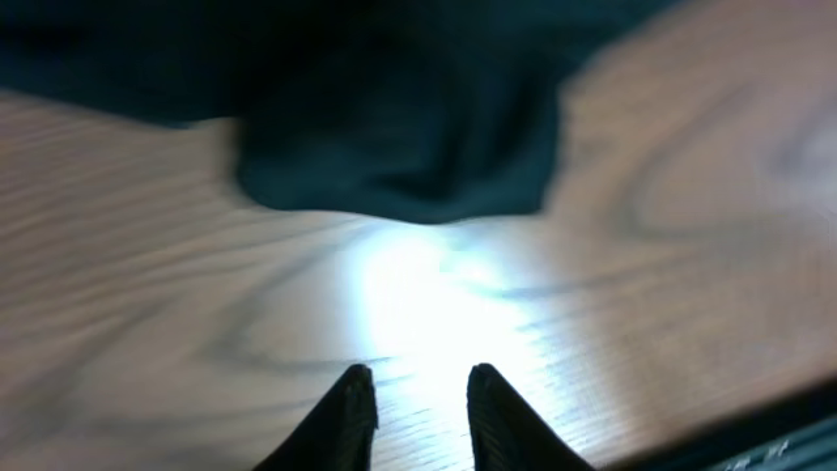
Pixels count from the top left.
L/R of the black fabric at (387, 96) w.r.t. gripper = left
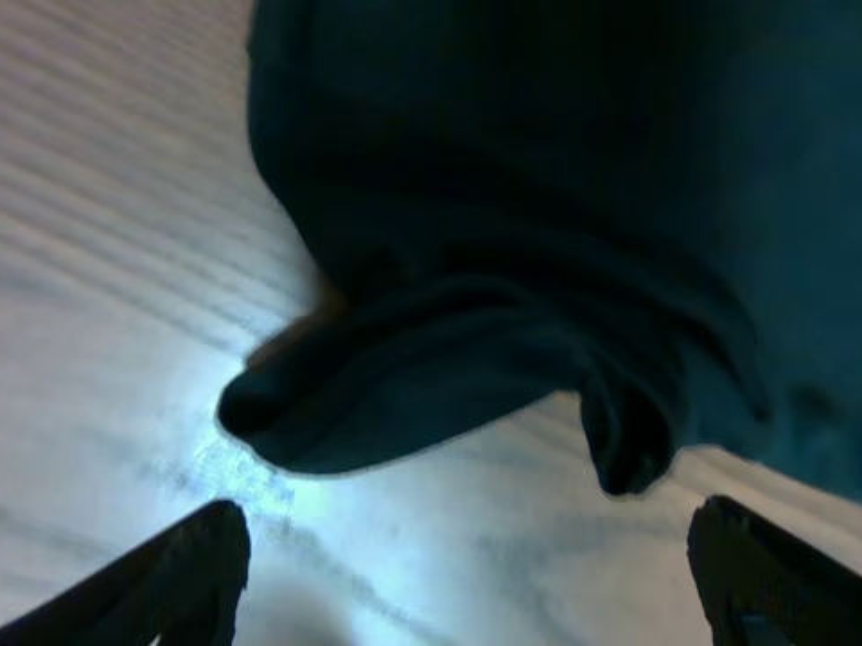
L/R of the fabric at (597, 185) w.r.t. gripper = right
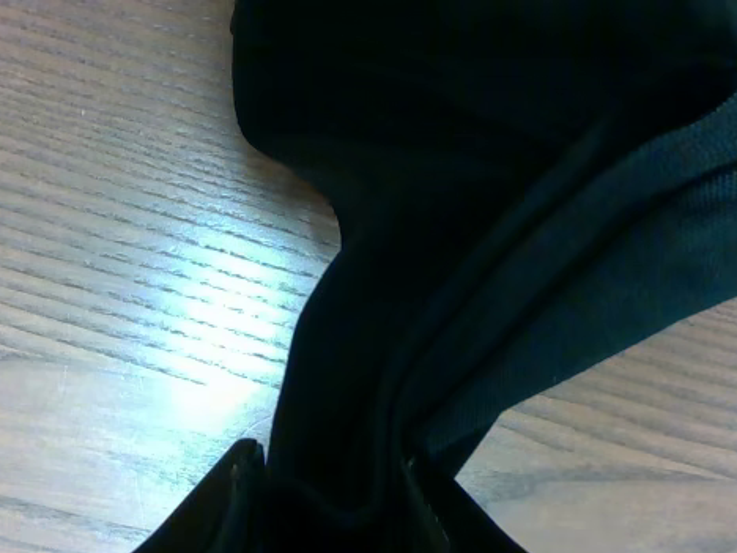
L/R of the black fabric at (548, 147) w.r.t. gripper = right
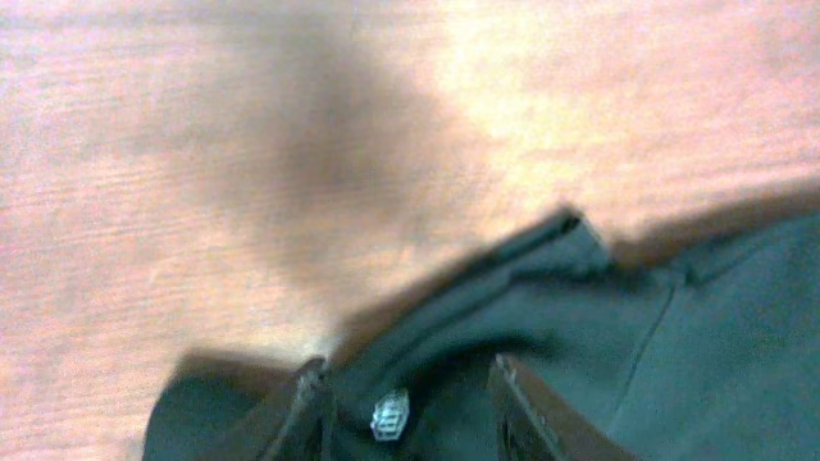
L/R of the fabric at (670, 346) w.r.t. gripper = right
